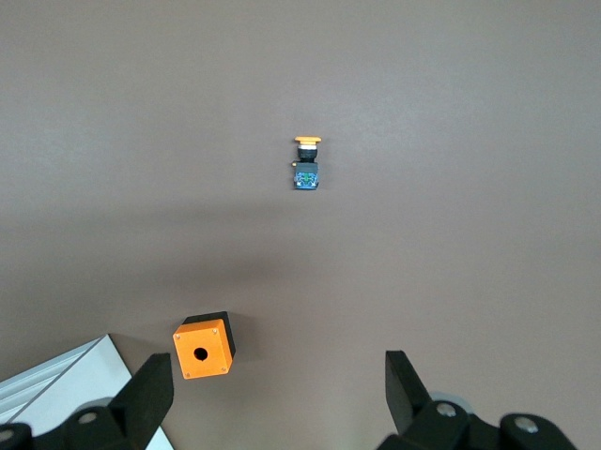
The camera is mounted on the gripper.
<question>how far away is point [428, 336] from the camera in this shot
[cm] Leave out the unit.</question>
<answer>61.2</answer>
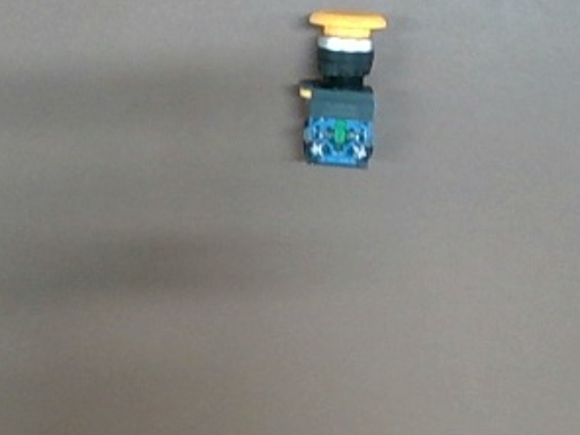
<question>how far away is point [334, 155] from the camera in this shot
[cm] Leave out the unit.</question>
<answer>39.0</answer>
